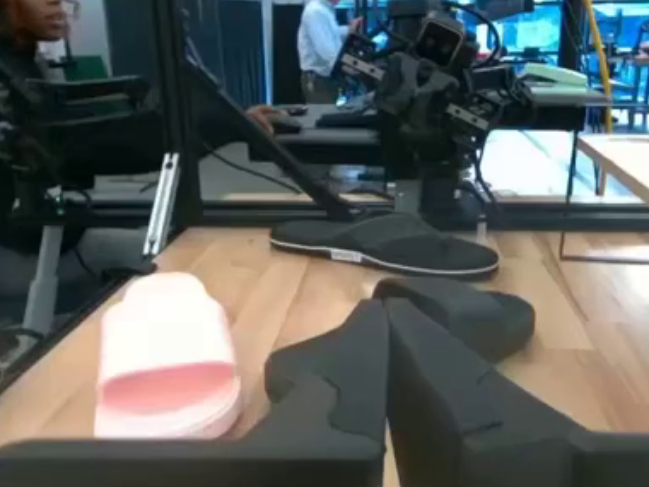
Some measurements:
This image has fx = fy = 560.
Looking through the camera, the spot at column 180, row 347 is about 40 centimeters away.
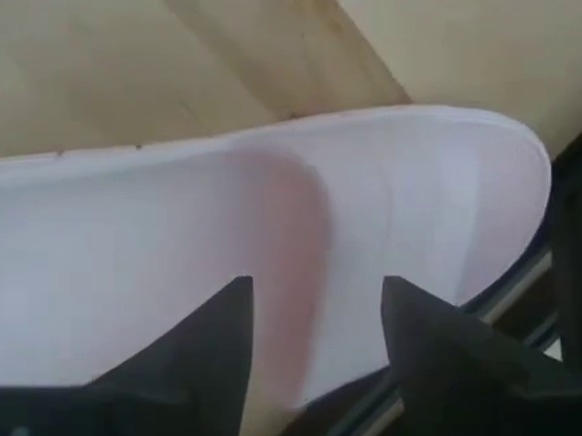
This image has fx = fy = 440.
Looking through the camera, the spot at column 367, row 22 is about 17 centimeters away.
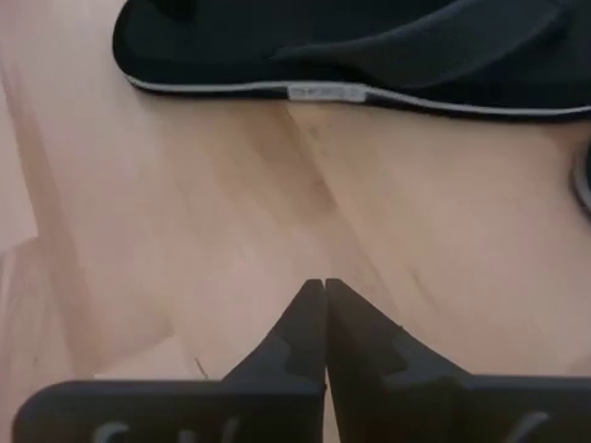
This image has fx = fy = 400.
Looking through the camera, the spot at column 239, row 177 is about 20 centimeters away.
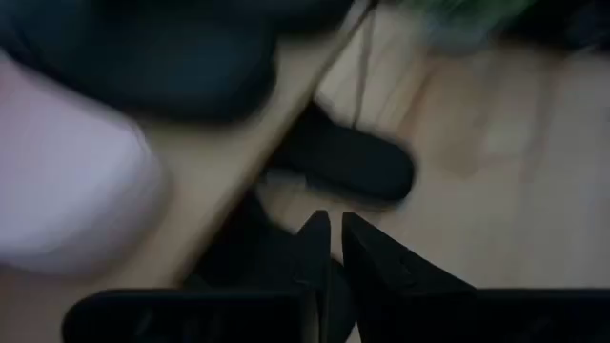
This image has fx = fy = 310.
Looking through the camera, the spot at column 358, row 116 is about 35 centimeters away.
